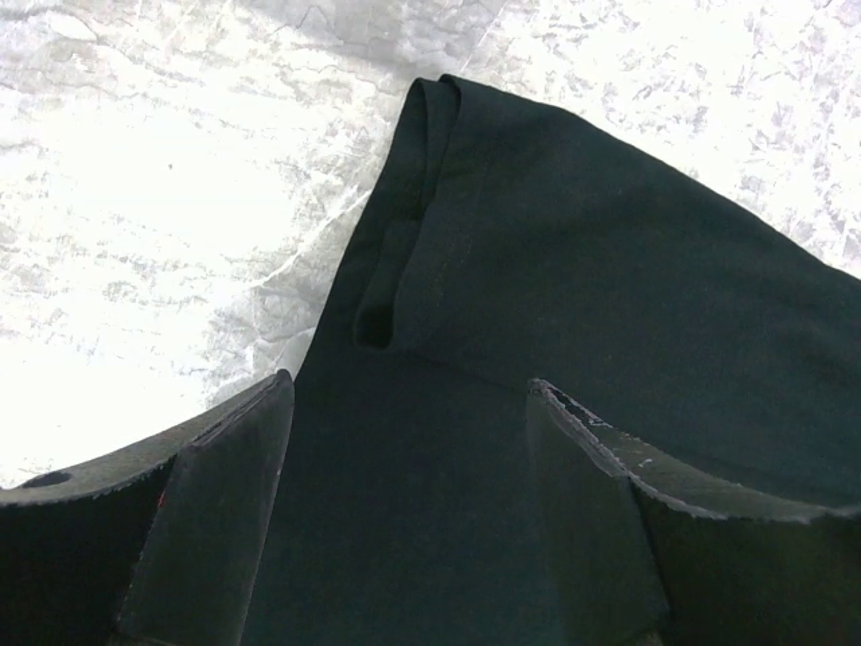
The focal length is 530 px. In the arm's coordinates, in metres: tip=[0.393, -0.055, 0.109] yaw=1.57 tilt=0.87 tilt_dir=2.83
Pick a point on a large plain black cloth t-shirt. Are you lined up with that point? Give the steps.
Large plain black cloth t-shirt: at (525, 248)
Where the gripper would land if lowered straight down: (346, 351)
Gap right in the picture ≈ 0.084 m
Gap up in the picture ≈ 0.048 m
Picture right, in the arm's axes = (cos(yaw), sin(yaw)) = (cos(1.57), sin(1.57)) = (0.001, 1.000)
Picture up, in the arm's axes = (-sin(yaw), cos(yaw)) = (-1.000, 0.001)
Move = gap right * picture right + gap up * picture up = 0.084 * (0.001, 1.000) + 0.048 * (-1.000, 0.001) = (-0.048, 0.084) m
New position = tip + move = (0.393, -0.055) + (-0.048, 0.084) = (0.345, 0.029) m
Length of the move = sqrt((-0.048)^2 + 0.084^2) = 0.097 m
Lined up (within 0.02 m)? 0.097 >= 0.02, so no
